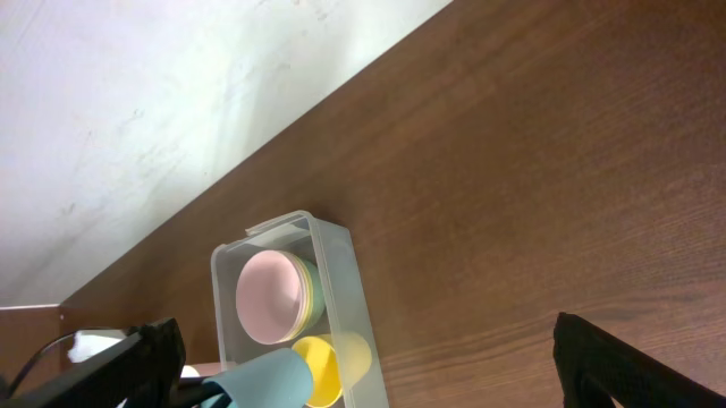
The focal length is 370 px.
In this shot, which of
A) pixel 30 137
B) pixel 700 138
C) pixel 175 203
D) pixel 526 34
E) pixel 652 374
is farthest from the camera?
pixel 175 203

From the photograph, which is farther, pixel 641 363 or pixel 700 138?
pixel 700 138

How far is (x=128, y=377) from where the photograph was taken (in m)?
0.074

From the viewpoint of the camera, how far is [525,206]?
0.397 meters

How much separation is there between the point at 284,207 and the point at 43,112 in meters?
0.323

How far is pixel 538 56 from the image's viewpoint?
414 mm

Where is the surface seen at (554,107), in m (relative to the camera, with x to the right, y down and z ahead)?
(0.211, -0.104, 0.397)

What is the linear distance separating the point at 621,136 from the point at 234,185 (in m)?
0.574

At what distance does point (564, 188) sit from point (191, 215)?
2.111 ft

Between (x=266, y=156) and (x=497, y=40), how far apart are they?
1.299 ft

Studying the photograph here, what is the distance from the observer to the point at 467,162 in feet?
1.439

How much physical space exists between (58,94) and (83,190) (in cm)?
22.7

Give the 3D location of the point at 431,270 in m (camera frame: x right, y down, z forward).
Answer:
(0.086, 0.081, 0.442)

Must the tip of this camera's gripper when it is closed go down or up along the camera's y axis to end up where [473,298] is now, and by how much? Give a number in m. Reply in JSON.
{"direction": "down", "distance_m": 0.073}

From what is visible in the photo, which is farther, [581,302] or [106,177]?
[106,177]

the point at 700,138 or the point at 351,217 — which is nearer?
the point at 700,138

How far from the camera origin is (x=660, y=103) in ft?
1.137

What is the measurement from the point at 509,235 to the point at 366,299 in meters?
0.198

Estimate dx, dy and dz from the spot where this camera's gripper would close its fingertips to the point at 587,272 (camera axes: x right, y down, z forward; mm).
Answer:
(223, 34, 263)

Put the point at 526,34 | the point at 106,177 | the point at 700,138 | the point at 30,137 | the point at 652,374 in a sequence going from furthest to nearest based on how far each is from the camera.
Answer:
the point at 106,177 > the point at 30,137 > the point at 526,34 > the point at 700,138 > the point at 652,374

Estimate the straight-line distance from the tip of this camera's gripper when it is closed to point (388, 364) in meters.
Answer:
0.396

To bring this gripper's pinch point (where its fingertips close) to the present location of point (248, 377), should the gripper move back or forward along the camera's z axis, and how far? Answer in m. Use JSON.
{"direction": "forward", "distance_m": 0.244}

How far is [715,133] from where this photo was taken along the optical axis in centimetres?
32.3

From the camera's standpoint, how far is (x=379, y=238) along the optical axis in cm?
48.8

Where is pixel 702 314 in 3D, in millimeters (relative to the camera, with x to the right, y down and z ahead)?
(291, 95, 309)

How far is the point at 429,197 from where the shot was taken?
45.9 cm

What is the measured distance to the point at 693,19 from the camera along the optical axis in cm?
34.4
